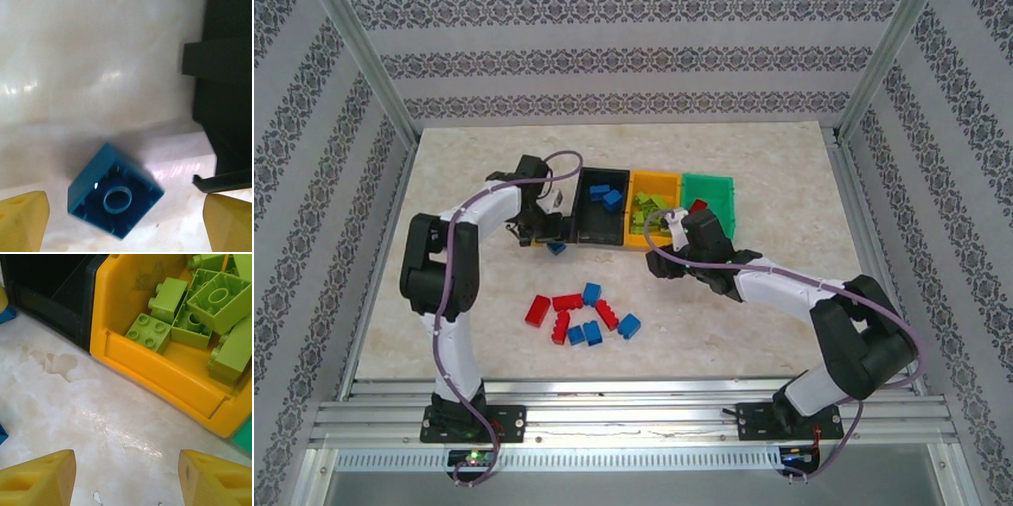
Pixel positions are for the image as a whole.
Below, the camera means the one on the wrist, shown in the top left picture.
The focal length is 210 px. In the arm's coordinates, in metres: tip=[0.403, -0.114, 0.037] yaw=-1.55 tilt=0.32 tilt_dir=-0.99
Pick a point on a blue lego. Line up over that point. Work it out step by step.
Blue lego: at (115, 197)
Going straight down, the gripper lands at: (125, 201)
Error right in the picture ≈ -0.004 m
Error up in the picture ≈ 0.001 m
Picture right, in the arm's axes = (cos(yaw), sin(yaw)) = (cos(-1.55), sin(-1.55)) = (0.021, -1.000)
Picture up, in the arm's axes = (-sin(yaw), cos(yaw)) = (1.000, 0.021)
Move = error right × picture right + error up × picture up = -0.004 × (0.021, -1.000) + 0.001 × (1.000, 0.021) = (0.001, 0.004) m
Goal = tip + move = (0.403, -0.114) + (0.001, 0.004) = (0.404, -0.110) m
Distance to move = √(0.001² + 0.004²) = 0.004 m
Lined up already (within 0.02 m)? 0.004 < 0.02, so yes
